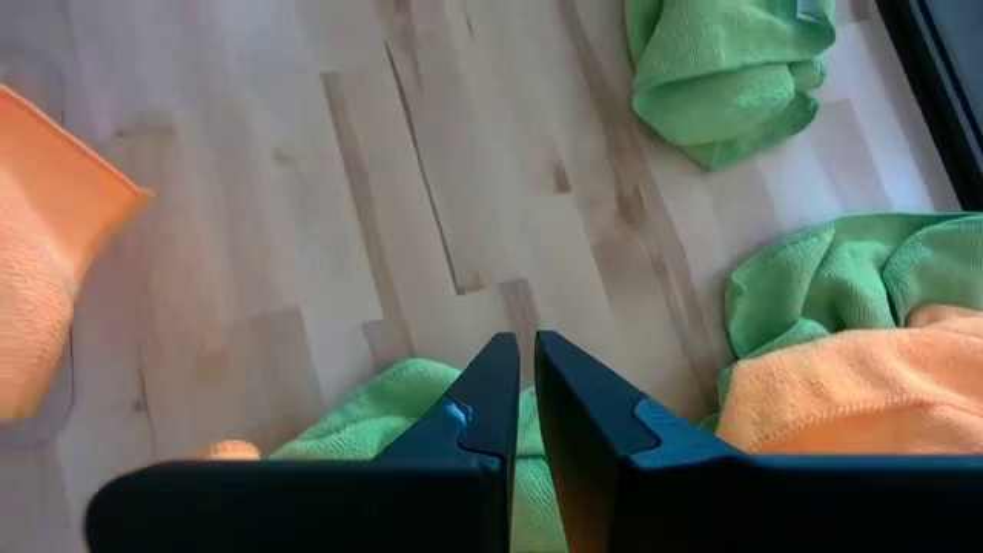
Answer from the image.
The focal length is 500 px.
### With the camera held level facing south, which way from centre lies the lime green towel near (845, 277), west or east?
West

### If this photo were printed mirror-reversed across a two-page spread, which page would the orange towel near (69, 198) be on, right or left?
Right

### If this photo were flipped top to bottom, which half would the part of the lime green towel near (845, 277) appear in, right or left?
Right

